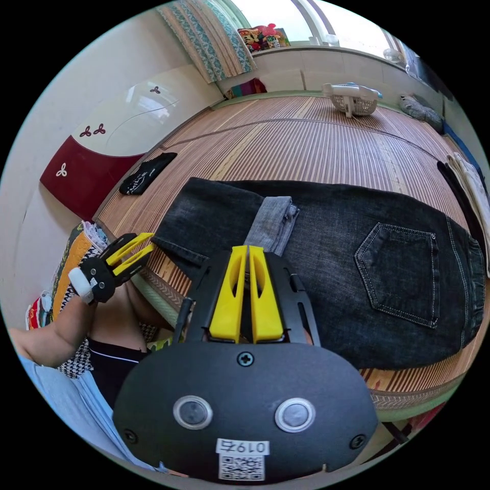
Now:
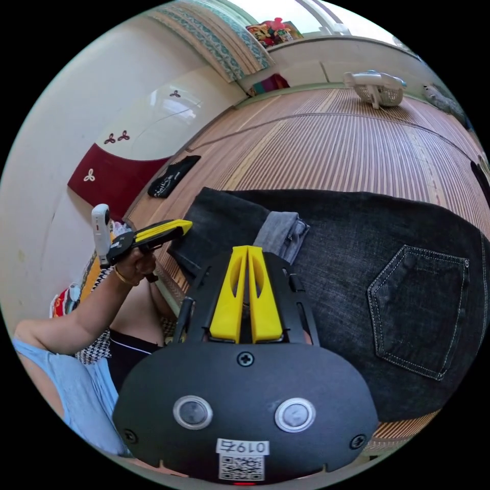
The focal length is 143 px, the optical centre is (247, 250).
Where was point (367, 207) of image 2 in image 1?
[345, 195]
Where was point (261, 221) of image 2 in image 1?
[256, 205]
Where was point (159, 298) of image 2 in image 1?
[138, 301]
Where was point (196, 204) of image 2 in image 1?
[185, 194]
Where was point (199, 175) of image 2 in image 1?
[178, 171]
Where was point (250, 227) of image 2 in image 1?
[246, 211]
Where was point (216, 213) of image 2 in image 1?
[206, 202]
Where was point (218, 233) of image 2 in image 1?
[210, 220]
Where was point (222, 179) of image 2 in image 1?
[206, 173]
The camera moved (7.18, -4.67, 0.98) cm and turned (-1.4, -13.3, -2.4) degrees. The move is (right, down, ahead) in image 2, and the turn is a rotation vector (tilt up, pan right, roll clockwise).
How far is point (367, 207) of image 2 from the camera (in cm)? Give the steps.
In image 1: (345, 195)
Lens distortion: too large to triangulate
Depth by eye ≈ 21.0 cm
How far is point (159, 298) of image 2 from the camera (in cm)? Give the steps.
In image 1: (138, 301)
Lens distortion: too large to triangulate
Depth by eye ≈ 69.3 cm
